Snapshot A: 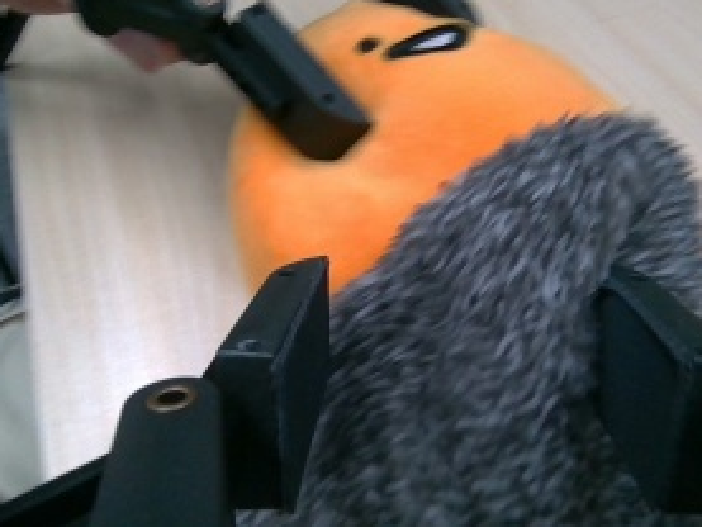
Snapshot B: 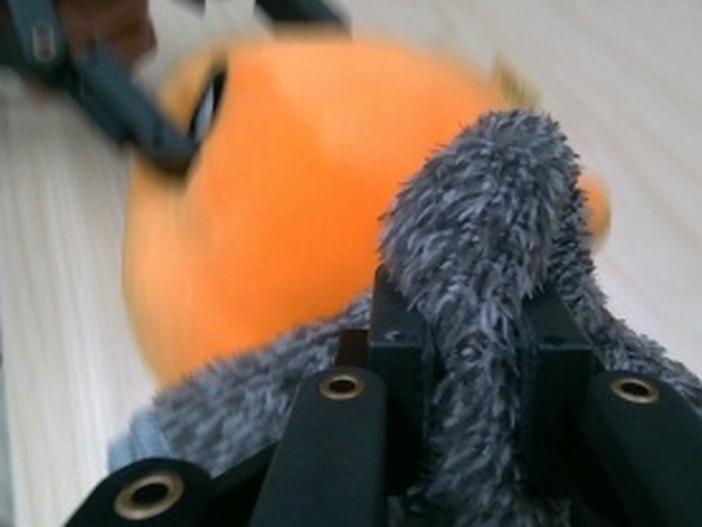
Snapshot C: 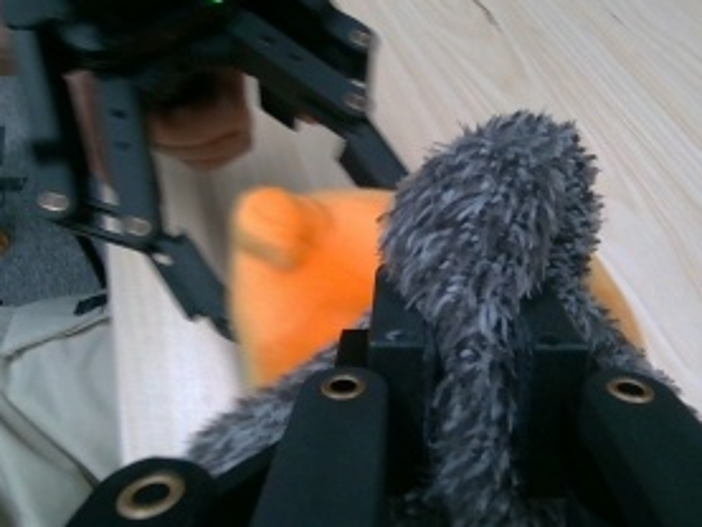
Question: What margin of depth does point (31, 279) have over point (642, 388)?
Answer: 110 cm

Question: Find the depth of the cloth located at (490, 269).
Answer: 8 cm

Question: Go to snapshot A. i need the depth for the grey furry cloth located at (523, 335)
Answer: 10 cm

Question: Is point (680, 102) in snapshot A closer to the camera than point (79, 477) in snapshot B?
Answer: no

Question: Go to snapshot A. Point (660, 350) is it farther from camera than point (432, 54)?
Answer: no

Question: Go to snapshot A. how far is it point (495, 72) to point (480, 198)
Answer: 4 cm

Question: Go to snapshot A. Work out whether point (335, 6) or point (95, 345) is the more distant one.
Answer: point (335, 6)

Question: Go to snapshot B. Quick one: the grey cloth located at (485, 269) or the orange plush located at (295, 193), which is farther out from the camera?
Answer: the orange plush

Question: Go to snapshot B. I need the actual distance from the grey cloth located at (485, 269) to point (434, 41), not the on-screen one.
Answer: 26 cm

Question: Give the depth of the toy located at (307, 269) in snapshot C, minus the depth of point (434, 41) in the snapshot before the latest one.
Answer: -17 cm

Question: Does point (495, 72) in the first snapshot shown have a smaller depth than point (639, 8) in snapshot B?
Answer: yes

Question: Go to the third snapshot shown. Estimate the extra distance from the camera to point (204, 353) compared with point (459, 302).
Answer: 17 cm

